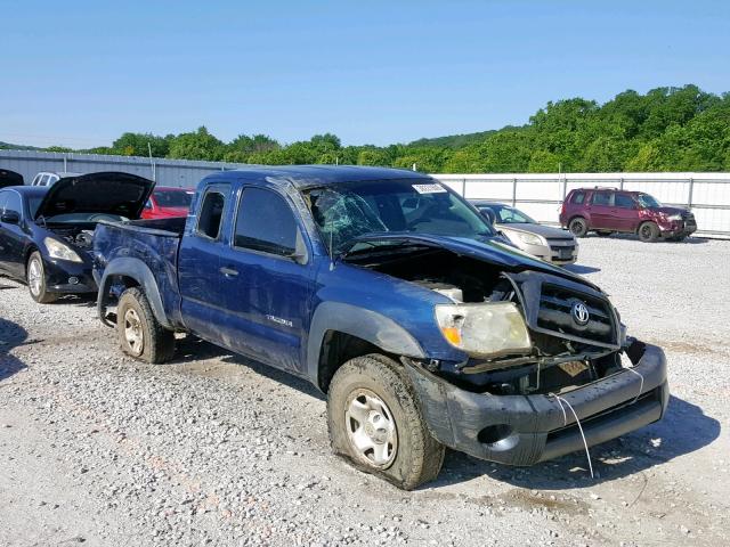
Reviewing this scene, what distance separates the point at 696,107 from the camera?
57.2 metres

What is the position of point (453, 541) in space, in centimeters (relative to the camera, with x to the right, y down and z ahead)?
(46, 140, 358)

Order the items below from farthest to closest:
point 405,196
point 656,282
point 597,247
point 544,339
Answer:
1. point 597,247
2. point 656,282
3. point 405,196
4. point 544,339

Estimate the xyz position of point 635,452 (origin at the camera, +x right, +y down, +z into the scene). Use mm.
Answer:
(1881, 1248, 4785)

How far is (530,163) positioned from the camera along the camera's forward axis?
4947 cm

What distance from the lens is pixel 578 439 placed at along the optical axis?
392 cm

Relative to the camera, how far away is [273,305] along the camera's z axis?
4941 millimetres

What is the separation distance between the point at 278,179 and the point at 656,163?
1574 inches

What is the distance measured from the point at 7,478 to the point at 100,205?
7.04m

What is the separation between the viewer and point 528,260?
4.43 meters

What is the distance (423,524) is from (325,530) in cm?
53

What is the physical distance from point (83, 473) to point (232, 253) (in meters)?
1.91

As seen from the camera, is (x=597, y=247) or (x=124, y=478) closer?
(x=124, y=478)

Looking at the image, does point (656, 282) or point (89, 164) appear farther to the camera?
point (89, 164)

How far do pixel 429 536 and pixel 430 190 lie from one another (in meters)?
2.93

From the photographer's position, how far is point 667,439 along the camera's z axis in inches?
198

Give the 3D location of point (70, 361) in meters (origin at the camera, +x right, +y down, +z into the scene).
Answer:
(-2.97, 0.89, 6.94)

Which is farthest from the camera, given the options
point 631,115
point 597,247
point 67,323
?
point 631,115

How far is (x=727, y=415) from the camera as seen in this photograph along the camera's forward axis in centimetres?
554

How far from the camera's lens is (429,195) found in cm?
562

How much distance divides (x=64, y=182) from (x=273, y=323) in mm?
6240

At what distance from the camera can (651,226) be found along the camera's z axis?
22.3 m

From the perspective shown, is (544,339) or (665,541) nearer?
(665,541)
